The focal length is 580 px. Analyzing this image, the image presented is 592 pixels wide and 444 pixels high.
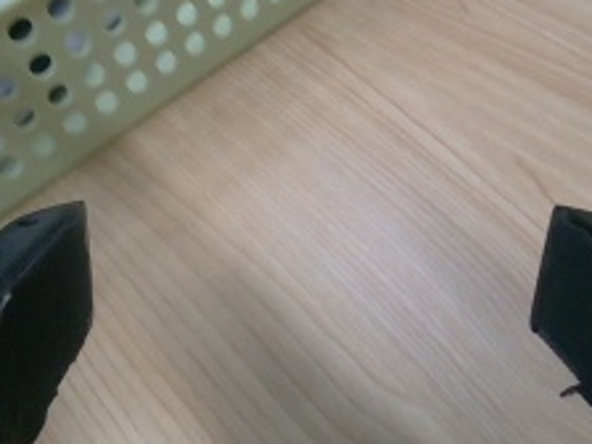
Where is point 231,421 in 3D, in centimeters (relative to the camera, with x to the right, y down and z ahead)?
(-2.0, 6.1, 17.7)

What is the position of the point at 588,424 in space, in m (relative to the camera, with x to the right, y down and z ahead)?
(0.083, 0.058, 0.170)

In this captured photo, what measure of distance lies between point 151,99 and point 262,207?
0.229 feet

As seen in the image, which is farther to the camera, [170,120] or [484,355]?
[170,120]

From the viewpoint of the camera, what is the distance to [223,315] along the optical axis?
0.195 metres

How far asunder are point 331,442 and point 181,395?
0.049 m

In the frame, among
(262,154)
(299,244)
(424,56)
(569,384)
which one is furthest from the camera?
(424,56)

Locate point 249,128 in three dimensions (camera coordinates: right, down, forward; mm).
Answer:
(-20, -39, 238)

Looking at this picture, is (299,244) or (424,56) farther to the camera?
(424,56)

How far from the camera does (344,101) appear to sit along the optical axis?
0.795ft

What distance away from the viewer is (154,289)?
202 millimetres

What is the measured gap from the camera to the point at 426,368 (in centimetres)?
18.2

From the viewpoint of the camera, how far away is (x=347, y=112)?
0.239 metres

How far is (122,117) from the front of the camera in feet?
0.765

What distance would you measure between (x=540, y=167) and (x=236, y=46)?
0.443ft

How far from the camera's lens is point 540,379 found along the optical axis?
178mm

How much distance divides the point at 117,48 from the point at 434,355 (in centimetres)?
16.0

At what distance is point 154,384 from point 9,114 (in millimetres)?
106

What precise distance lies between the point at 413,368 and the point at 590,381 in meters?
0.101

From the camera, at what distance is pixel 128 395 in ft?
0.602

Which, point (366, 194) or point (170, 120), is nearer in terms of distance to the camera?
point (366, 194)

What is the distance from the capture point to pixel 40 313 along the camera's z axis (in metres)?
0.074

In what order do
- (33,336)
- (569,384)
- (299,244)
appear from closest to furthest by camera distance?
(33,336), (569,384), (299,244)
